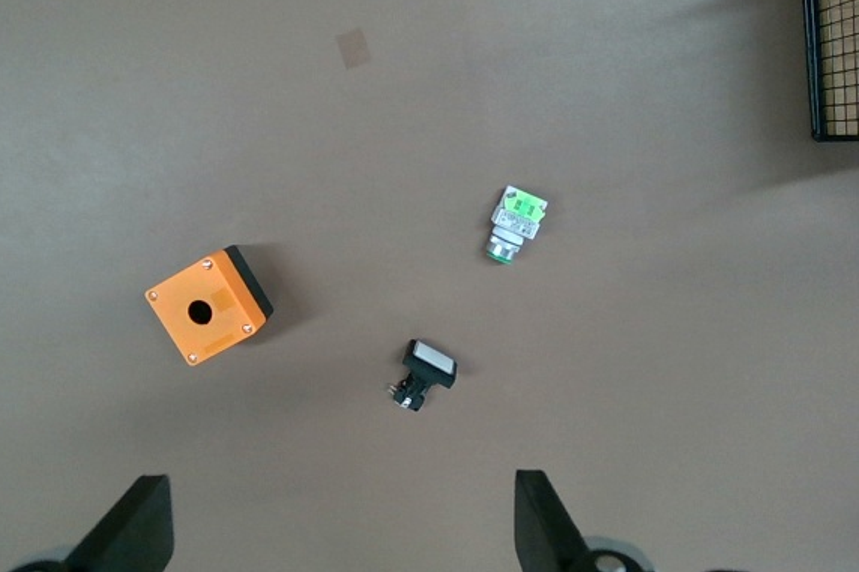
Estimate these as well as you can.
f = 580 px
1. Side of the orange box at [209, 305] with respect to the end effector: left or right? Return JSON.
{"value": "left"}
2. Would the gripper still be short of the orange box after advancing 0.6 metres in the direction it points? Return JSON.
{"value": false}
